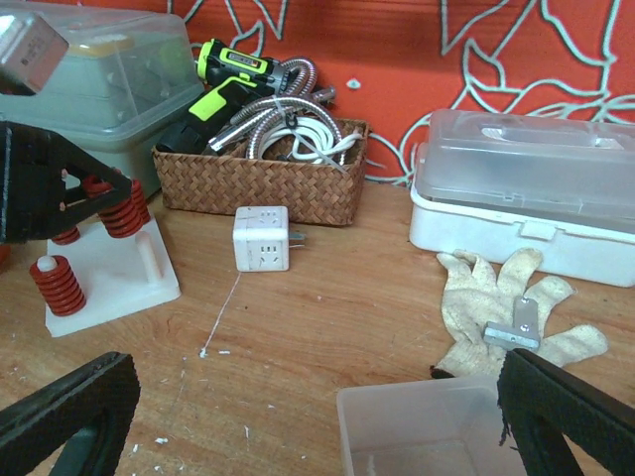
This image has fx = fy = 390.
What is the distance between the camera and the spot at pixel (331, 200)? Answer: 18.2 inches
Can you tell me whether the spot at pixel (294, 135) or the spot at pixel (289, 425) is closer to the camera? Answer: the spot at pixel (289, 425)
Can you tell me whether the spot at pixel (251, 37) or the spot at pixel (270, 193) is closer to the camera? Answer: the spot at pixel (270, 193)
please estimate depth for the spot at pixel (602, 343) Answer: 13.9 inches
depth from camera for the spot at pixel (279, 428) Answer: 11.5 inches
